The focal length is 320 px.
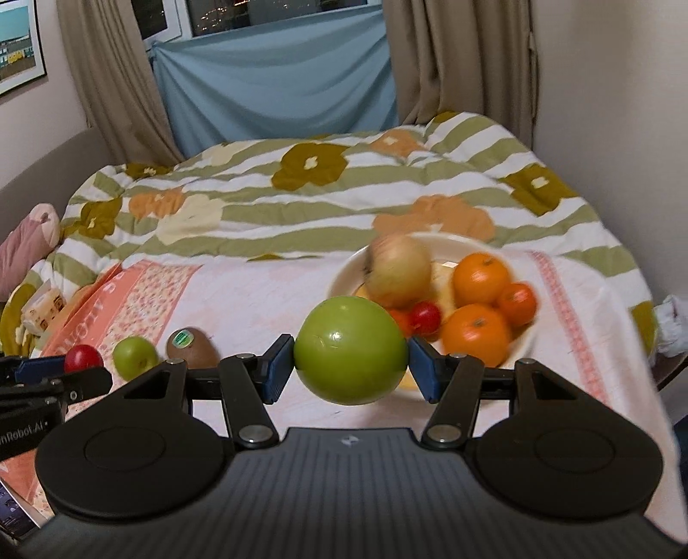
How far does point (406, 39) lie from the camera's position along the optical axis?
0.990 m

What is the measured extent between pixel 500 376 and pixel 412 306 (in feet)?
0.669

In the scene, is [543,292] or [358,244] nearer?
[543,292]

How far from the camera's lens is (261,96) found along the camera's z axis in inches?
53.24

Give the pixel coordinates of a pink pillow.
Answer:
(25,245)

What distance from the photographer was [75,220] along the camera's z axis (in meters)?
0.908

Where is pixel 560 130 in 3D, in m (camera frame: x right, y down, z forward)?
(0.843, -0.530, 0.990)

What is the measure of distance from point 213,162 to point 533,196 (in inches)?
46.29

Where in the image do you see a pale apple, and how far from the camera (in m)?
(400, 271), 0.276 m

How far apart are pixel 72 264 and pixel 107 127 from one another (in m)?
0.943

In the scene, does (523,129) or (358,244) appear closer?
(358,244)

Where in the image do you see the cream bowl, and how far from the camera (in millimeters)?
[344, 269], 331 millimeters

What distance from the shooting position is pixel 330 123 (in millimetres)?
1439

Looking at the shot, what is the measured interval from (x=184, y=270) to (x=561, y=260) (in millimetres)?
507

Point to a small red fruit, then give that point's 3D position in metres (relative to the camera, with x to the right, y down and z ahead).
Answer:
(424, 317), at (0.066, 0.046, 0.271)

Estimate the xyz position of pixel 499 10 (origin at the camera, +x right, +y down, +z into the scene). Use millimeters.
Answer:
(622, -1040, 892)

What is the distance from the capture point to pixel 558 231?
2.006ft

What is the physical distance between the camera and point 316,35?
1.172 meters

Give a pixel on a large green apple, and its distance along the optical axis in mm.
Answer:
(351, 349), 119 mm

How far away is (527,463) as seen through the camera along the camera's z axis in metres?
0.043

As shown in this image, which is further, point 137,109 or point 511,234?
point 137,109

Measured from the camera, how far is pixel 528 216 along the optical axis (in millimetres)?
690
